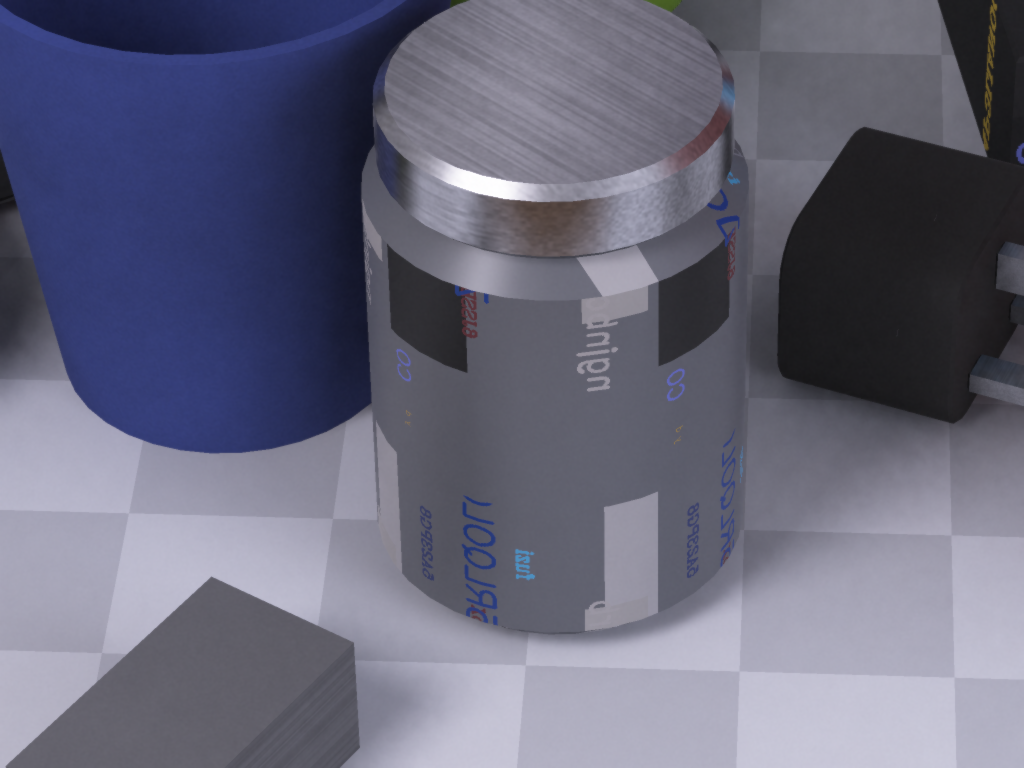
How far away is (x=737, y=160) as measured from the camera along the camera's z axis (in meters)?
0.746

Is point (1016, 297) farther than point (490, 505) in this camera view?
Yes

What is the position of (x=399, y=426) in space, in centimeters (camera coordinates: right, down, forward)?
(-1.9, 0.7, 75.6)

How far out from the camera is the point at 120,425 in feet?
2.685

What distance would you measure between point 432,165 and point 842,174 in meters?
0.122

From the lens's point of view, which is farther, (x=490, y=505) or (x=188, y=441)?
(x=188, y=441)

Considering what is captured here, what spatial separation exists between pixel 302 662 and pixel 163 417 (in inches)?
3.50

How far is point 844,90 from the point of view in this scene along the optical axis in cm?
89.7

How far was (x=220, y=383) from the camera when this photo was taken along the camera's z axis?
80.0cm

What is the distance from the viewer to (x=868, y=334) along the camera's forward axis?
2.640 ft

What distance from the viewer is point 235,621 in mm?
743

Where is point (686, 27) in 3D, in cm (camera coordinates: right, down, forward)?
(2.9, -5.9, 74.4)

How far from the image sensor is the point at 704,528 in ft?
2.517

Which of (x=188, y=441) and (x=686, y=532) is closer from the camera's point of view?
(x=686, y=532)

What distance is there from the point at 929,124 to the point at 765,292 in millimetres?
63

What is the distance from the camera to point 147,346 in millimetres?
796

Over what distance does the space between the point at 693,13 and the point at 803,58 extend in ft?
0.090
